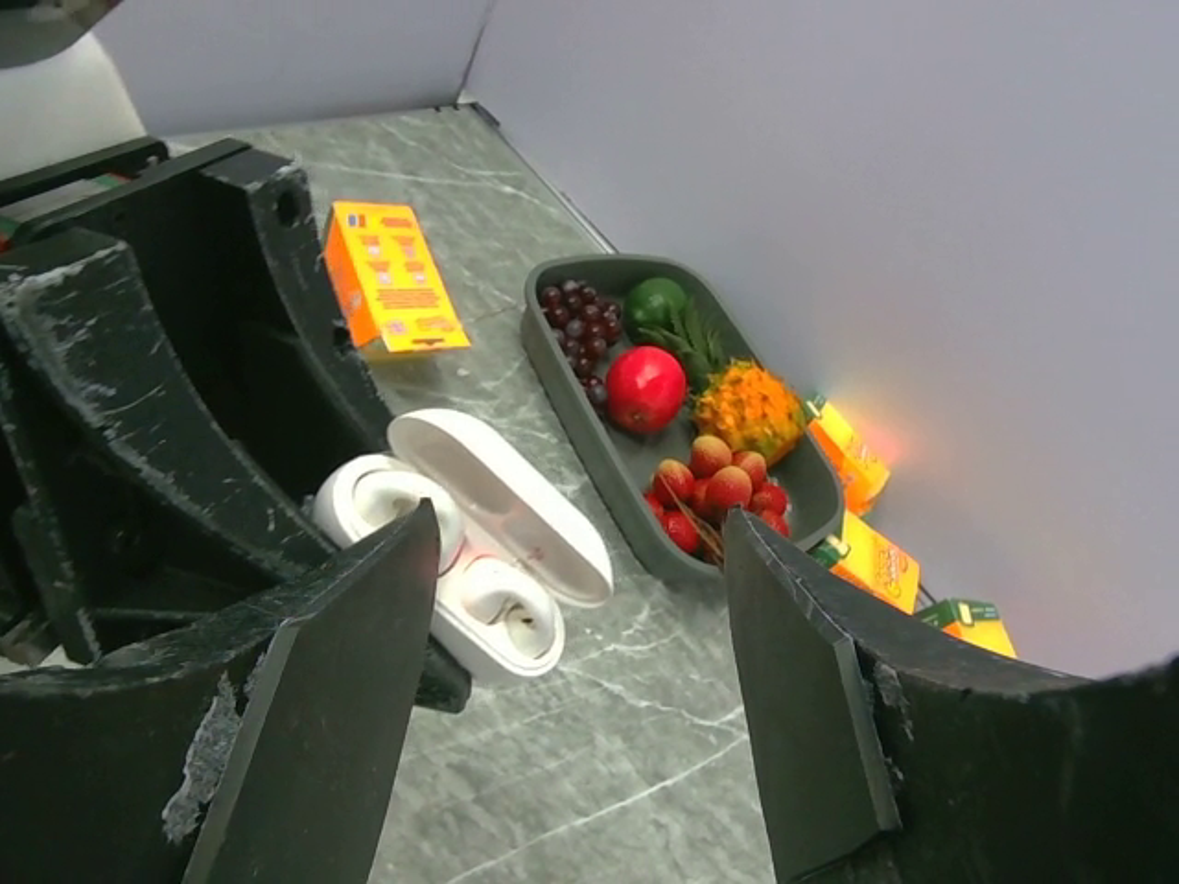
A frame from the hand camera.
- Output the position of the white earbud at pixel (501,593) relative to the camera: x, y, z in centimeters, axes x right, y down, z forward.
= (-2.3, 3.5, 16.3)
